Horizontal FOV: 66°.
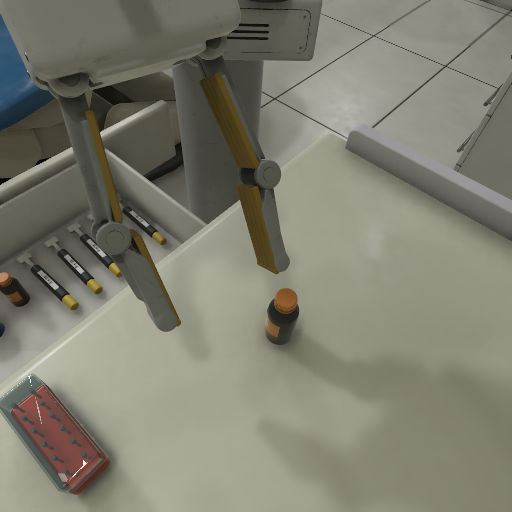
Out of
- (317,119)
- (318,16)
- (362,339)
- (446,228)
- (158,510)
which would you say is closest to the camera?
(158,510)

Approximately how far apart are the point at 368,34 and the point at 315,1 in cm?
215.1

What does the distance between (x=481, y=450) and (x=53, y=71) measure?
327mm

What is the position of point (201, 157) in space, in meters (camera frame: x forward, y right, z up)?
(0.818, -0.113, 0.203)

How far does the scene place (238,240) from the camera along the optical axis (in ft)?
1.18

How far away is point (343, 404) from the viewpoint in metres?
0.28

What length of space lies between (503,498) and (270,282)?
212mm

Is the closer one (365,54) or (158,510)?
(158,510)

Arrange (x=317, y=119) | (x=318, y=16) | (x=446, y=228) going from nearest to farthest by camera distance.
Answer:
(x=446, y=228) < (x=318, y=16) < (x=317, y=119)

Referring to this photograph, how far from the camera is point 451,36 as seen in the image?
234.0 cm

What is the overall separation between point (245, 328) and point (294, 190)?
6.29 inches

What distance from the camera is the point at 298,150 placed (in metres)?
1.67

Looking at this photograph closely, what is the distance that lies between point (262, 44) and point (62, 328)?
1.455 feet

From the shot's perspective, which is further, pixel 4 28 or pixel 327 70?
pixel 327 70

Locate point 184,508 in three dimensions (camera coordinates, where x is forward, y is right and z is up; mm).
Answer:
(238, -43, -152)

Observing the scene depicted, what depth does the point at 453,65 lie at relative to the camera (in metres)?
2.14

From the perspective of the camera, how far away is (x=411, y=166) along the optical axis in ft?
1.31

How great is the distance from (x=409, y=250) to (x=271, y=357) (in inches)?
6.53

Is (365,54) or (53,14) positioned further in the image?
(365,54)

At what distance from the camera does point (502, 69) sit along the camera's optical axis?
7.036 feet

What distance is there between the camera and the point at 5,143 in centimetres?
107.4

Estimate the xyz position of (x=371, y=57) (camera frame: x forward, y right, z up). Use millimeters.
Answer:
(2149, 627, 1077)

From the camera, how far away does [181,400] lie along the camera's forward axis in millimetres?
275
